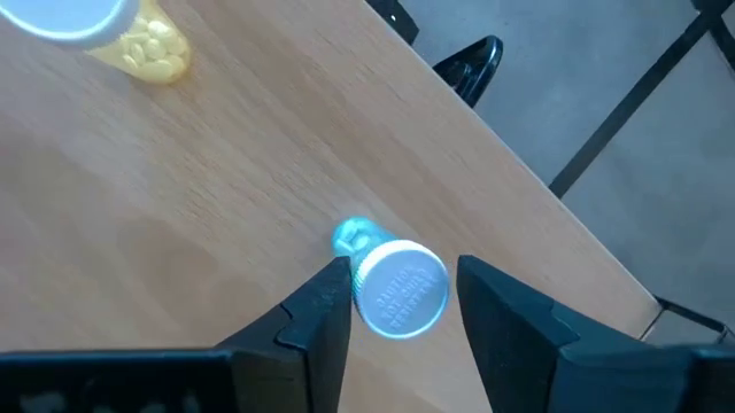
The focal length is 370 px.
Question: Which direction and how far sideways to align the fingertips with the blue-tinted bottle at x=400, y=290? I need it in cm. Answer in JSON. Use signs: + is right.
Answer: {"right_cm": -0.4}

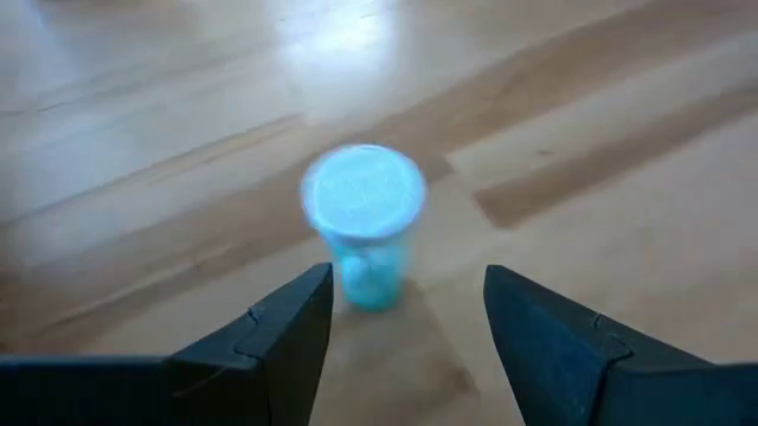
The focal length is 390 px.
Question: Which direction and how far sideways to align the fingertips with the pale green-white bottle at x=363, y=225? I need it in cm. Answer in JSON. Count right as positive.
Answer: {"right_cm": -1.4}

